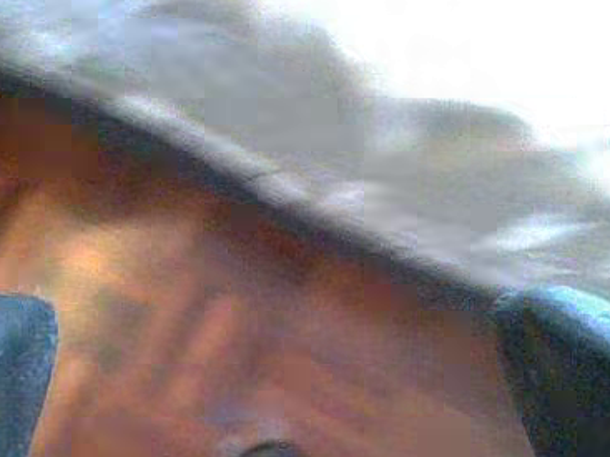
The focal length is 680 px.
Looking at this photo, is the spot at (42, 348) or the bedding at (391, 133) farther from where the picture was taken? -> Farther: the bedding at (391, 133)
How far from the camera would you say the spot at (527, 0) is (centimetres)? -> It's about 27.2 centimetres away.
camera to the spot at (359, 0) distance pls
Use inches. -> It's roughly 11.2 inches from the lens.
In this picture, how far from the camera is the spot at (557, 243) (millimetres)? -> That's 365 millimetres.
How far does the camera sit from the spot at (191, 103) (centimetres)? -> Roughly 38.7 centimetres from the viewpoint.
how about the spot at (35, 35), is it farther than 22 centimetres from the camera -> yes
